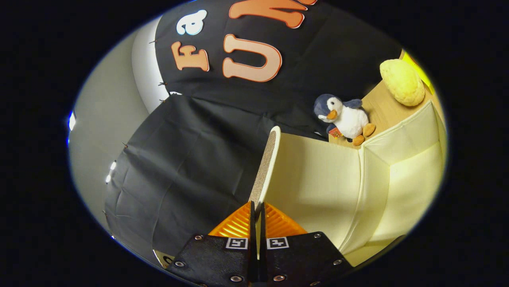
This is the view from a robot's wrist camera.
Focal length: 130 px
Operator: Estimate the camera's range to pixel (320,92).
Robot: Looks like 54.4 centimeters.
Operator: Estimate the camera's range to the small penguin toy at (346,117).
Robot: Looks like 32.9 centimeters.
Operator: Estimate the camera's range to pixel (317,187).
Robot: Looks like 18.5 centimeters.
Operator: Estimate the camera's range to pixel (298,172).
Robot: Looks like 19.1 centimeters.
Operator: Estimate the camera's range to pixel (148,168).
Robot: Looks like 55.0 centimeters.
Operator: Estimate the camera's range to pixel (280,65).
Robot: Looks like 47.1 centimeters.
